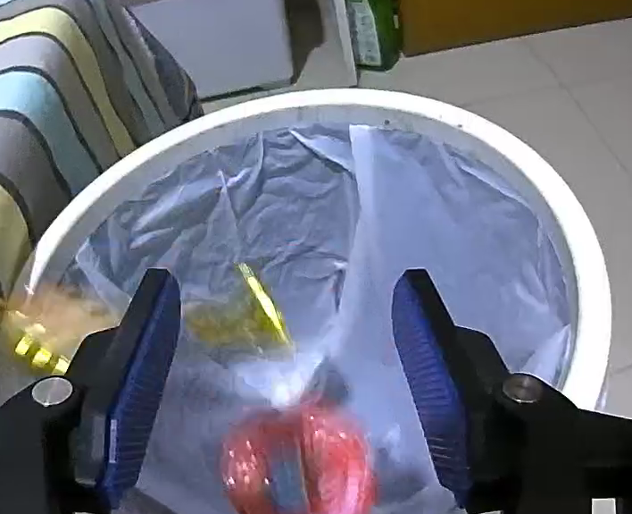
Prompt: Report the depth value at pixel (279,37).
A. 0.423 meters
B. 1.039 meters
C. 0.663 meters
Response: B

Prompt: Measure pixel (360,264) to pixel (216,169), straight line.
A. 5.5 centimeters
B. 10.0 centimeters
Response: B

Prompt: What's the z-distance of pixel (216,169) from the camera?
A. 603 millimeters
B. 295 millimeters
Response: B

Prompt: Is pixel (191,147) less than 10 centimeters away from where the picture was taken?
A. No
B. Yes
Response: A

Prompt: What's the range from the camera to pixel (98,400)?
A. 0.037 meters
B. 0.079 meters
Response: B

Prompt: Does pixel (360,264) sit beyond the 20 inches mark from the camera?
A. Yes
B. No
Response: B

